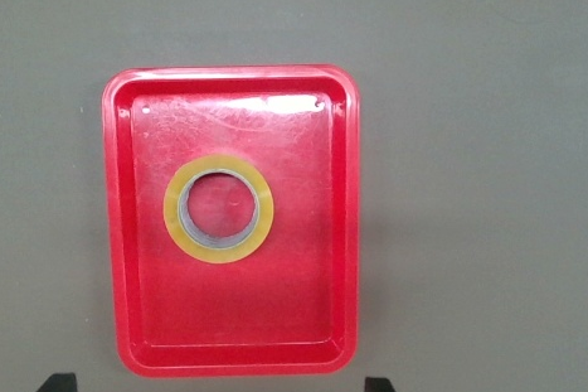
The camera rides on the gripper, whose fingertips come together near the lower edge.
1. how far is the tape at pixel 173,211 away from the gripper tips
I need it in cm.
about 34.2 cm
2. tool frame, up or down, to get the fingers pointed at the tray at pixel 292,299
down
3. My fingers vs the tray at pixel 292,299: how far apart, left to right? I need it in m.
right: 0.055 m
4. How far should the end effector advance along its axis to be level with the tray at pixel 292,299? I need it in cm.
about 38.7 cm
